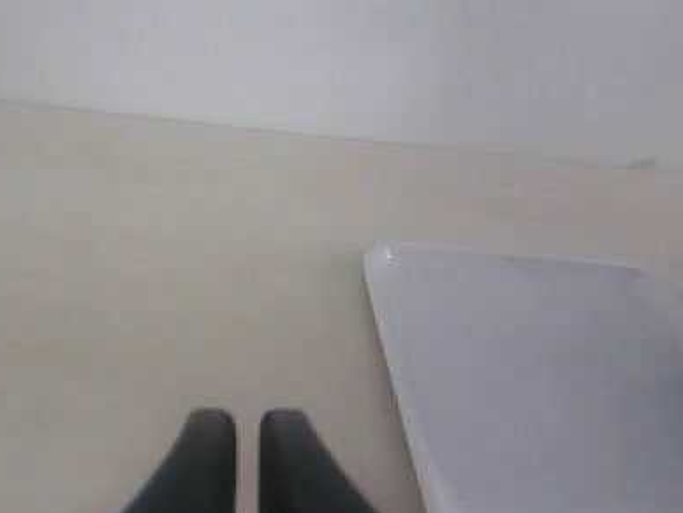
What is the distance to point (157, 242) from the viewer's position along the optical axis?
1.622ft

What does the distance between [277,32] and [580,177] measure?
0.836ft

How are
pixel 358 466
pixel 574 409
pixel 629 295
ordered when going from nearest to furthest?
1. pixel 358 466
2. pixel 574 409
3. pixel 629 295

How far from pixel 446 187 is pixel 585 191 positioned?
110 mm

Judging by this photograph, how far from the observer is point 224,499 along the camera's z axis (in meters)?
0.09

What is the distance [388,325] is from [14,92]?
339 millimetres

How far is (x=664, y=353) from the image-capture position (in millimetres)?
494

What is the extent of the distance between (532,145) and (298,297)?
29.4 centimetres

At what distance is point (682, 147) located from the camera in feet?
2.31

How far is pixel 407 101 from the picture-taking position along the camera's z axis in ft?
2.15

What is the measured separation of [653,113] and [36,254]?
1.540 feet

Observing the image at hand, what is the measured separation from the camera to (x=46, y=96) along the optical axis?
0.62 meters

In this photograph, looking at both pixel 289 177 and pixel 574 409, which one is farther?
pixel 289 177

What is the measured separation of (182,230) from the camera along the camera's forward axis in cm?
51.1

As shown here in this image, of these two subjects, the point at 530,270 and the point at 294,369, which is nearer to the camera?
the point at 294,369

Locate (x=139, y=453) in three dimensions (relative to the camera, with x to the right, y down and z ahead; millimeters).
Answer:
(-83, 81, 350)

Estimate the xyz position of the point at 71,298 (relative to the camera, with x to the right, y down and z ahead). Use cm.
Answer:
(-13.8, 2.2, 43.3)

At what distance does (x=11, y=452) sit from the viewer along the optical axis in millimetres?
337

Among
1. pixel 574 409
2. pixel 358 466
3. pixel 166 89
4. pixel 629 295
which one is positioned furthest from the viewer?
pixel 166 89

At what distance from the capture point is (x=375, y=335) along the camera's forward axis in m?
0.46

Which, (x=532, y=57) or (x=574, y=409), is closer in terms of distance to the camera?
(x=574, y=409)

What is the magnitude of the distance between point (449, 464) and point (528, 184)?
1.052 feet

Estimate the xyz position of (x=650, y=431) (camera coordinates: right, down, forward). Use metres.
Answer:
(0.147, 0.084, 0.433)
